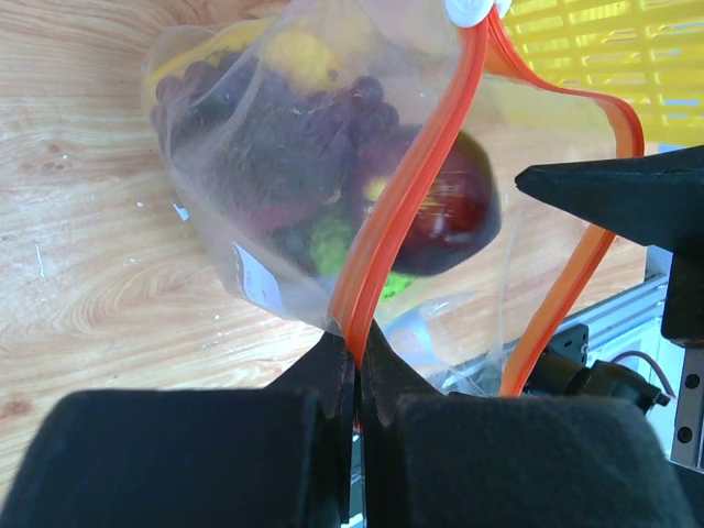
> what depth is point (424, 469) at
The depth is 0.031 meters.
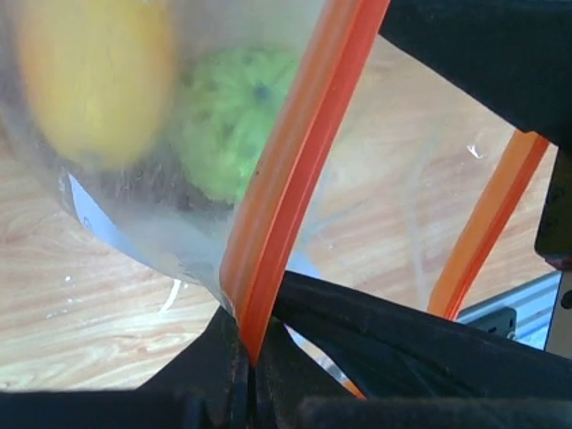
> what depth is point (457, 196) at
The depth is 0.519 meters.
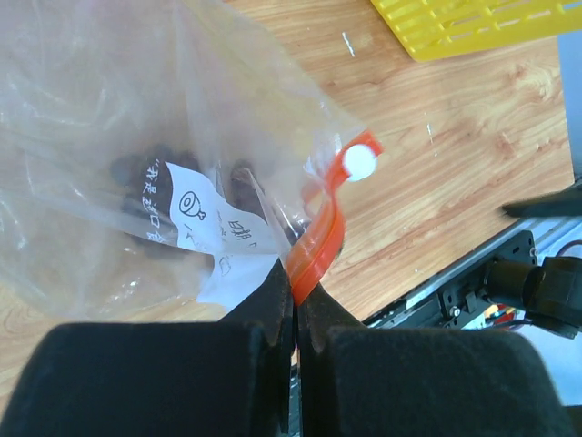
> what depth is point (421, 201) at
The depth is 0.436 meters.
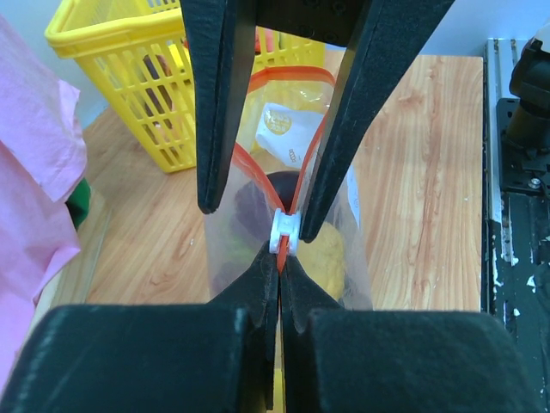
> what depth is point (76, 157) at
The depth is 0.296 meters.
